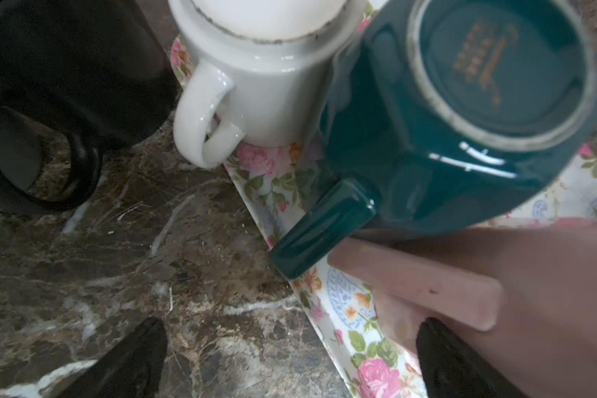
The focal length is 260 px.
Relative to the white mug at x=267, y=16, is the teal mug at x=468, y=93 closer to or farther from the camera?

closer

If someone dragged the floral tray at x=379, y=368 to the teal mug at x=468, y=93, would that drag bring the object closer to the camera or farther from it?

closer

Relative to the gripper, is the floral tray at x=379, y=368 positioned on the left or the right in this image?

right

Which side of the teal mug at x=468, y=93 are the gripper jaws on in the image, right or left?

left

The floral tray at x=379, y=368 stays where it is. Does the white mug at x=267, y=16 need to move up or down in the image to get there?

down

which direction does the white mug at x=267, y=16 need to be dragged to reach the teal mug at x=468, y=93, right or left?

right

